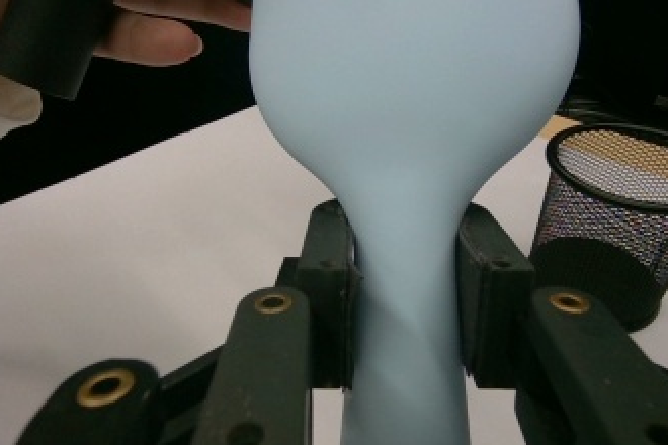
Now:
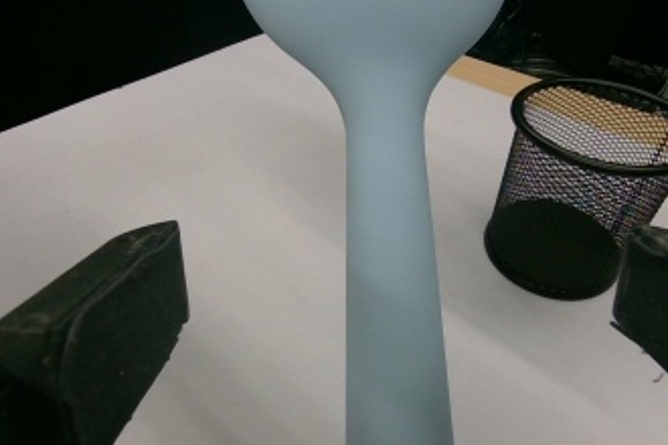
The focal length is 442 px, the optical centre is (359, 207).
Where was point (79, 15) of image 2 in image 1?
[149, 67]
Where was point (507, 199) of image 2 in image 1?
[544, 236]
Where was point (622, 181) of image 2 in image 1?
[657, 219]
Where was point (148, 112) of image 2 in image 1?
[210, 153]
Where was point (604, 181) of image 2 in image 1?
[639, 219]
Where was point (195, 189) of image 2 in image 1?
[252, 223]
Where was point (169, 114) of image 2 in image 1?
[228, 155]
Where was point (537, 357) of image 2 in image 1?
hidden
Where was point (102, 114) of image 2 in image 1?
[170, 155]
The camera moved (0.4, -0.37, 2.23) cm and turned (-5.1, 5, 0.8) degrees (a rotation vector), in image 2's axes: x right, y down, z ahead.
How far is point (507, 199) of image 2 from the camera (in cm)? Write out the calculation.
Match in image 1: (544, 236)
Lens distortion: small
Corrected for the turn = (544, 236) rotated by (5.1, -5, -0.8) degrees = (500, 194)
Parallax in x = 500 - 507 = -7 px, too small to triangulate
Estimated depth ≈ 25.0 cm
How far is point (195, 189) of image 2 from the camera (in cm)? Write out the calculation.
Match in image 1: (252, 223)
Lens distortion: small
Corrected for the turn = (252, 223) rotated by (5.1, -5, -0.8) degrees = (210, 185)
Parallax in x = 210 - 195 = 15 px
Pixels from centre = 210 - 359 = -149 px
Depth = (focal length × move right - pixels from centre × move ahead) / parallax = (442 × 0.4 - (-149) × 2.23) / 15 = (176.8 - (-332.27)) / 15 = 509.07 / 15 = 33.9 cm
